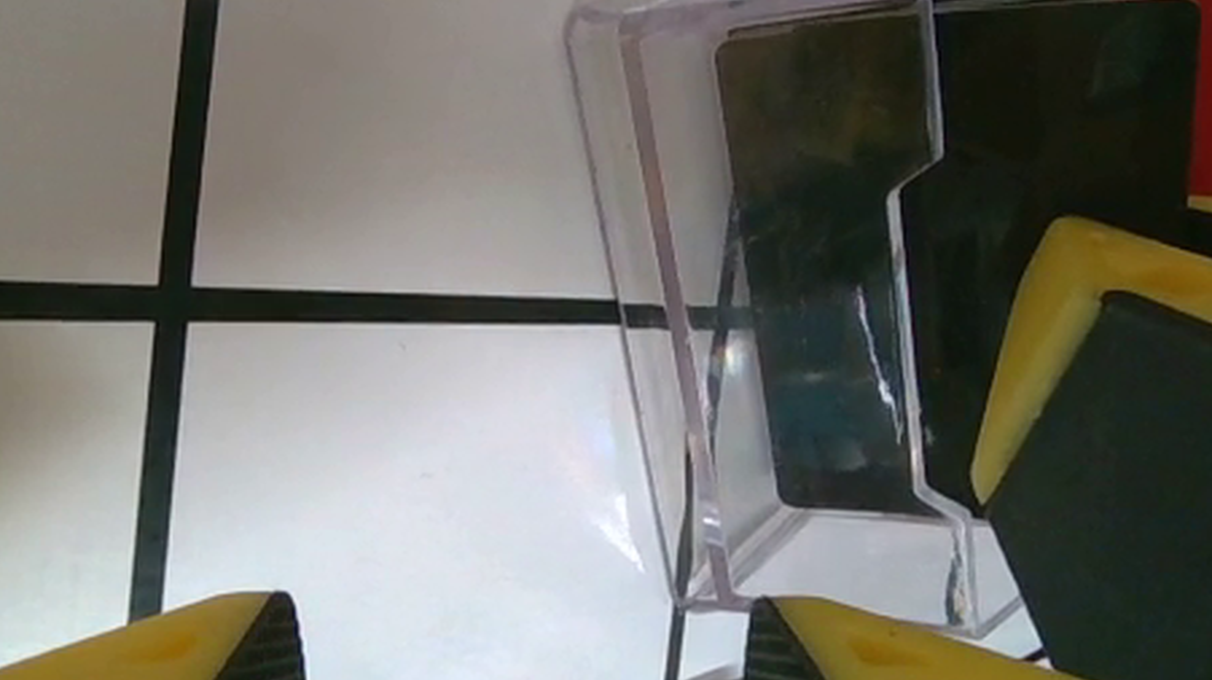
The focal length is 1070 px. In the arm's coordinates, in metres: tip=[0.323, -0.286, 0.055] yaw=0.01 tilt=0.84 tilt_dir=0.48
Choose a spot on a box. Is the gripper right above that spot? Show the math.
Box: pixel (648, 224)
Where the gripper would land: (249, 510)
Error right in the image ≈ 0.072 m
Error up in the image ≈ 0.029 m
Image right, in the arm's axes = (cos(yaw), sin(yaw)) = (cos(0.01), sin(0.01)) = (1.000, 0.010)
Image up, in the arm's axes = (-sin(yaw), cos(yaw)) = (-0.010, 1.000)
Move = error right * image right + error up * image up = 0.072 * (1.000, 0.010) + 0.029 * (-0.010, 1.000) = (0.072, 0.030) m
New position = tip + move = (0.323, -0.286) + (0.072, 0.030) = (0.395, -0.256) m
Distance to move = sqrt(0.072^2 + 0.030^2) = 0.078 m
Lined up (within 0.02 m)? 0.078 >= 0.02, so no
